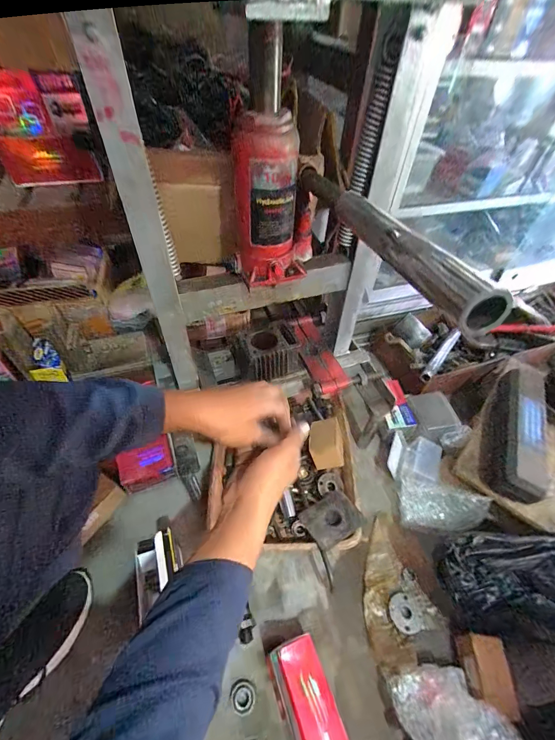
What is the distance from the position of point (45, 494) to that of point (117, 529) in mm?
349

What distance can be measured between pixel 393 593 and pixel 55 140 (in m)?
0.907

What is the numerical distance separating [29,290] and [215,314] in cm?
42.5

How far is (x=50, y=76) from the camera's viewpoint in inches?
18.64

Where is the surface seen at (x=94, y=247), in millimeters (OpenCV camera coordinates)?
(-381, -256, 689)

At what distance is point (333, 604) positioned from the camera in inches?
21.95

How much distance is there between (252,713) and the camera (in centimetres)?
47.1

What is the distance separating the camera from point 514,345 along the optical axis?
88.4 cm

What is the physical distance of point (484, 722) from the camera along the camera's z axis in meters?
0.390

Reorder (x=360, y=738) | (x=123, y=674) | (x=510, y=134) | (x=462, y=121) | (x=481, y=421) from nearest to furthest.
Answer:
(x=123, y=674) < (x=360, y=738) < (x=481, y=421) < (x=462, y=121) < (x=510, y=134)

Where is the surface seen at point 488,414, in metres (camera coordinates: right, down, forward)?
(0.425, 0.089, 0.664)

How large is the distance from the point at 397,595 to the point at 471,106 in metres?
1.237

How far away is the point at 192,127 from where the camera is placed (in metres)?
0.364

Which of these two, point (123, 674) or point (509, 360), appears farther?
point (509, 360)

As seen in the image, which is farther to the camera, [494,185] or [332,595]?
[494,185]

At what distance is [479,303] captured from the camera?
2.937 ft

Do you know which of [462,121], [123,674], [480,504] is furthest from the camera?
[462,121]

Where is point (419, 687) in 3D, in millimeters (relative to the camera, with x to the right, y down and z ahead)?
(196, 436, 453)

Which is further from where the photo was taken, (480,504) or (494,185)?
(494,185)

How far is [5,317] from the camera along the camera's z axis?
2.176ft

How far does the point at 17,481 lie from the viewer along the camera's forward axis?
0.327 metres

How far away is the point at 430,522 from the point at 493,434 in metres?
0.205

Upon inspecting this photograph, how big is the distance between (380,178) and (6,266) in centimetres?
73.4
